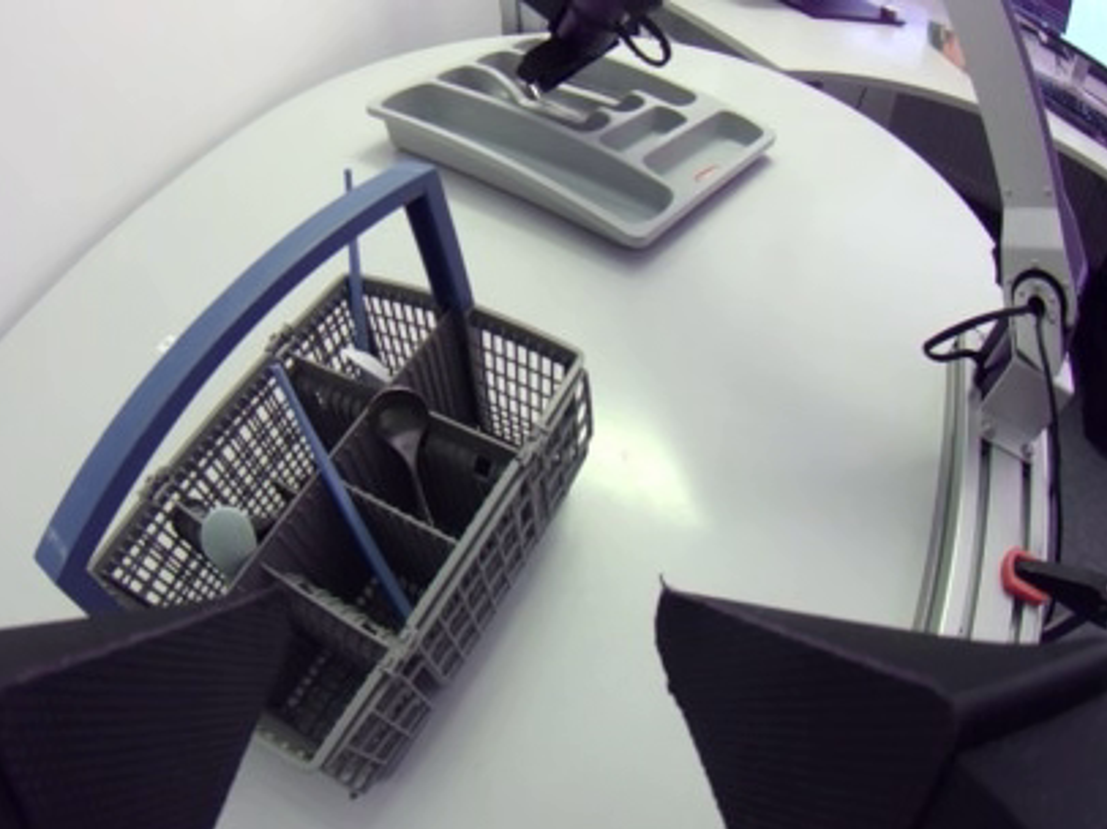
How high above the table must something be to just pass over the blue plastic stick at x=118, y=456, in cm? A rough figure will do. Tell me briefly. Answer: The top of the blue plastic stick at x=118, y=456 is 22 cm above the table.
